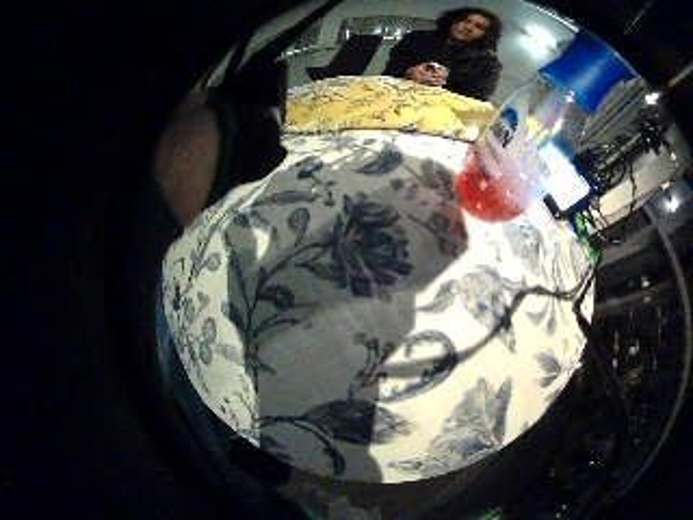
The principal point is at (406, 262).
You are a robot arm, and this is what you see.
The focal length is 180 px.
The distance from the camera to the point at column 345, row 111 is 6 inches.
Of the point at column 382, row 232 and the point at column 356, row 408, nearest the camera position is the point at column 356, row 408.
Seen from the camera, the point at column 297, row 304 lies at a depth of 4 inches.
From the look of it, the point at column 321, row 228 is 5 inches from the camera.
